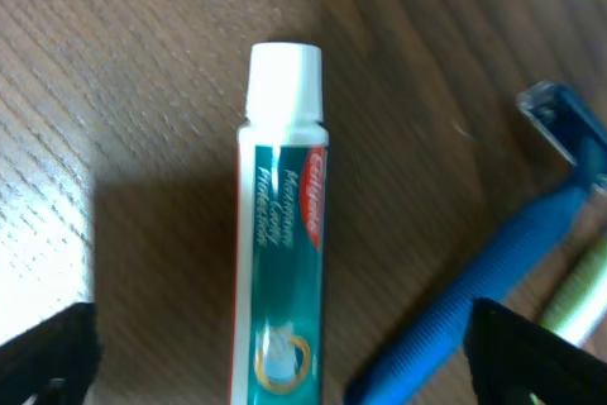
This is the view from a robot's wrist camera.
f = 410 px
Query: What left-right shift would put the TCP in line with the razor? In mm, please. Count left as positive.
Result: -100
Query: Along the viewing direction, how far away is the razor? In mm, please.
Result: 121
